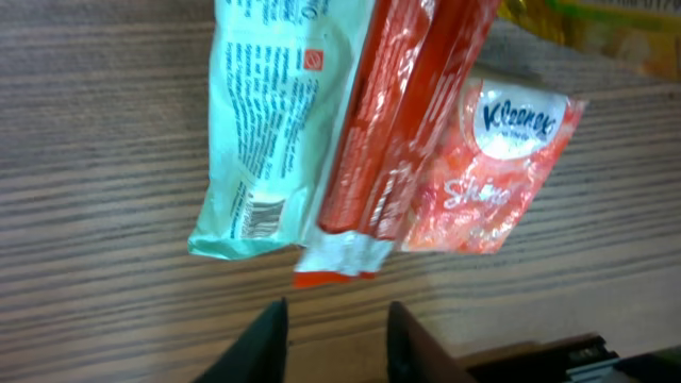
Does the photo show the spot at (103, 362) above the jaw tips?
No

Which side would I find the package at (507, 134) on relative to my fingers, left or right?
Right

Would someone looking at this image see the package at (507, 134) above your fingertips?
Yes

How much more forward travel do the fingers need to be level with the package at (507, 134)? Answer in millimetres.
46 millimeters

